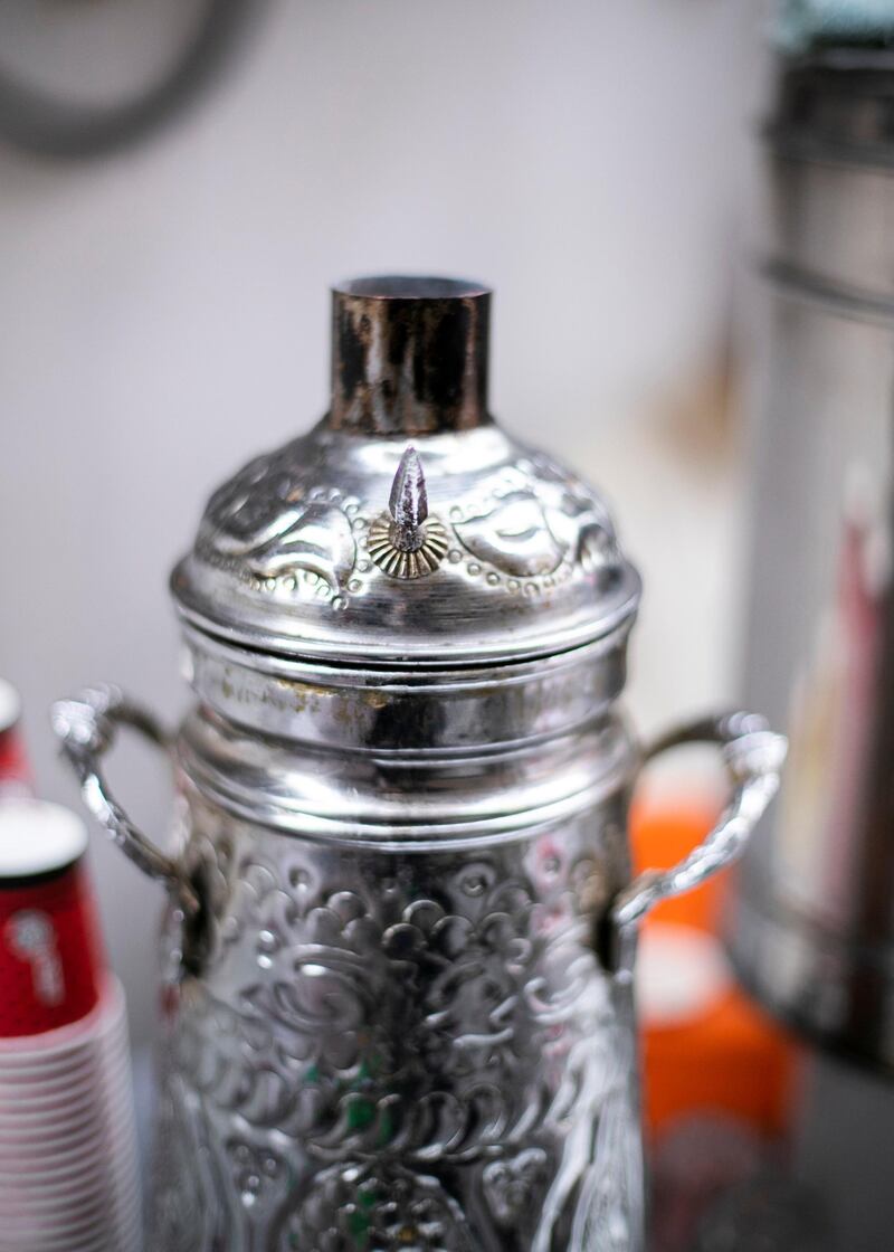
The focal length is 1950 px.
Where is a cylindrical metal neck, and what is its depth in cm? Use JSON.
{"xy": [408, 356], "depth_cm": 84.7}
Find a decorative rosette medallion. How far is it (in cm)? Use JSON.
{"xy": [408, 525], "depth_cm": 80.9}
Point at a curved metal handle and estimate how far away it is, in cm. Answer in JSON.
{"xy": [86, 752], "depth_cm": 88.1}
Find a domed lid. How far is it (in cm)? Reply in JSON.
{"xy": [408, 511], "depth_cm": 80.6}
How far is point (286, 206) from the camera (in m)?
1.31
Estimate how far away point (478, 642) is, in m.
0.81
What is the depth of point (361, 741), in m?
0.81
